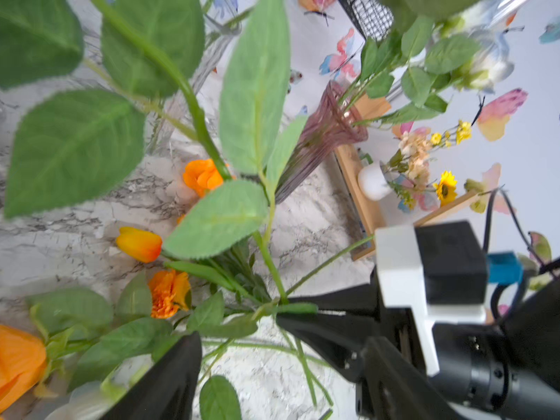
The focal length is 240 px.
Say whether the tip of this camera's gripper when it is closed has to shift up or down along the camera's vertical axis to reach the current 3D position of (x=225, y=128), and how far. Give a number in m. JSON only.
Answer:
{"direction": "up", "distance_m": 0.080}

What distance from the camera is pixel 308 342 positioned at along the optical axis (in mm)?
172

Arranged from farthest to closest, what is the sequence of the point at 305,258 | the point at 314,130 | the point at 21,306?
the point at 305,258, the point at 314,130, the point at 21,306

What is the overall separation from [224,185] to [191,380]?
0.214 ft

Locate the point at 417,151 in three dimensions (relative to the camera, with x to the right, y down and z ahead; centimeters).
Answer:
(33.1, -13.2, 56.8)

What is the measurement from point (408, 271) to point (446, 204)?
54.0 cm

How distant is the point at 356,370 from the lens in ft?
0.497

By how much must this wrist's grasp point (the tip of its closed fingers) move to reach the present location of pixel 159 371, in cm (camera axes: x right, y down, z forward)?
(-3.4, -1.0, -3.0)

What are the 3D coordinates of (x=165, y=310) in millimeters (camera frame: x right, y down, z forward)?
(-114, 94, 234)

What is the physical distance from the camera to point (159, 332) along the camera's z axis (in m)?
0.211

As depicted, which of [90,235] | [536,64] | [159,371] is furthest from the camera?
[536,64]

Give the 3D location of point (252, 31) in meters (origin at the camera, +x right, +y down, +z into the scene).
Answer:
(-0.009, -0.055, 0.078)

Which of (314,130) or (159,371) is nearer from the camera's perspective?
(159,371)

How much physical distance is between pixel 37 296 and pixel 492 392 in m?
0.341

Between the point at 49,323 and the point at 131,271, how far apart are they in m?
0.084

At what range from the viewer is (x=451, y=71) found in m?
0.330

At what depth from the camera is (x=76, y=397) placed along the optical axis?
0.518 ft

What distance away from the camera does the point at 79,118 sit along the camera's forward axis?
8.1cm

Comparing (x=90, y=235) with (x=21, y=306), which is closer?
(x=21, y=306)

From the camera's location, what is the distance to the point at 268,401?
0.309 metres

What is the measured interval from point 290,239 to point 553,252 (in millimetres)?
624

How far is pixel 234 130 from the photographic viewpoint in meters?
0.087

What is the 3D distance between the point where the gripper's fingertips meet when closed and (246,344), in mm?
257

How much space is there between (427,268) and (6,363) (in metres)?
0.247

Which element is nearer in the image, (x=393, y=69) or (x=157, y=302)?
(x=157, y=302)

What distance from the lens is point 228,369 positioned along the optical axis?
0.954 feet

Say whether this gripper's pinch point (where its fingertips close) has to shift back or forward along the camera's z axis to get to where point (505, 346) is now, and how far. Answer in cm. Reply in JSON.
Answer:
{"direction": "forward", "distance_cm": 5.2}
